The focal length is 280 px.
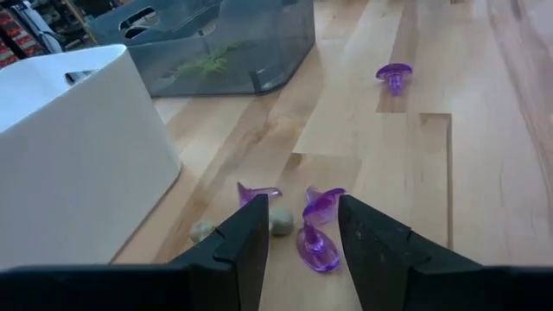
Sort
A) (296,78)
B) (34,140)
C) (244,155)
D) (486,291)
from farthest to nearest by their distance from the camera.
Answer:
(296,78)
(244,155)
(34,140)
(486,291)

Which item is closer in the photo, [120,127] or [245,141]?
[120,127]

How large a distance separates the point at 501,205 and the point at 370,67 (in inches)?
5.77

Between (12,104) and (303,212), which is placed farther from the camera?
(12,104)

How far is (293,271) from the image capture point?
0.119 m

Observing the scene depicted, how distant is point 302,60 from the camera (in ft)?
0.879

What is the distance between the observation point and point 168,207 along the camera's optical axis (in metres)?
0.168

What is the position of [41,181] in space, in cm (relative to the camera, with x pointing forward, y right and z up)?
(11.3, -9.7, -1.0)

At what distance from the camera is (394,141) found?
160 mm

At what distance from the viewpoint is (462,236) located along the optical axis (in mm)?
111

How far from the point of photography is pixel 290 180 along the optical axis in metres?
0.159

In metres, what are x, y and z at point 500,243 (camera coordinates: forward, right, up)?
(0.106, 0.085, -0.033)

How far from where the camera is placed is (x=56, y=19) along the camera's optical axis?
3.975m

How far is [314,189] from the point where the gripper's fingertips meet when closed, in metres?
0.040

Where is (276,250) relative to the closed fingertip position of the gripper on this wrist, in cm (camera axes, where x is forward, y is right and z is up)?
(1.9, -1.1, -2.4)

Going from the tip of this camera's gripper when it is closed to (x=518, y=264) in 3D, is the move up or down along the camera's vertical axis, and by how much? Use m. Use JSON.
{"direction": "down", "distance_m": 0.019}

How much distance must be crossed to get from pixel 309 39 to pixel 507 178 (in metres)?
0.212

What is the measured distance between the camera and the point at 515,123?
5.74 inches

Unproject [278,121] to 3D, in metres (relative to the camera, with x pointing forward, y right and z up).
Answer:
(0.206, 0.000, 0.027)

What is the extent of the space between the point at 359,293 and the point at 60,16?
5.405 meters

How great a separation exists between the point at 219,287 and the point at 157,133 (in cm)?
14.0

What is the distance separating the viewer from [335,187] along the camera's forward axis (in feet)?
0.482

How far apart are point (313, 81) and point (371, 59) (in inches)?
2.12

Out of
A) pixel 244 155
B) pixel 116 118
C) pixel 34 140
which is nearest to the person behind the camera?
pixel 34 140

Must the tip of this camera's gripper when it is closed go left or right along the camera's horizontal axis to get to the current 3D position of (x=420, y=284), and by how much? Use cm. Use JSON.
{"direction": "right", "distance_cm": 1.8}

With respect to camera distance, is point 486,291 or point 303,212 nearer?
point 486,291

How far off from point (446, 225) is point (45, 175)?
16.7 cm
